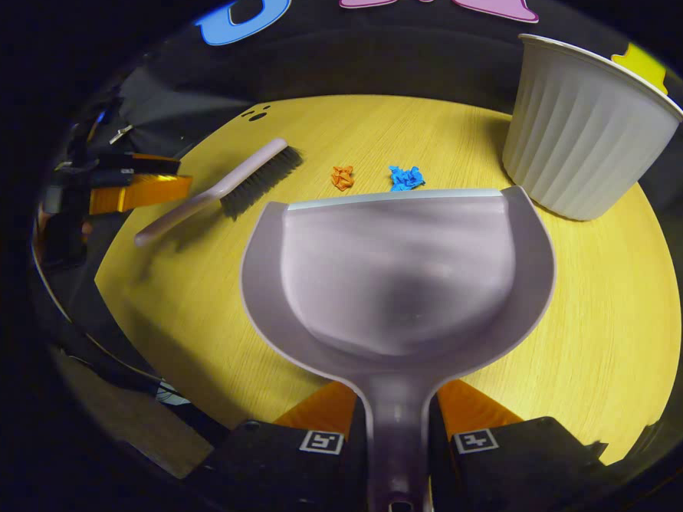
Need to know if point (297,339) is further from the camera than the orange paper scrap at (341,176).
no
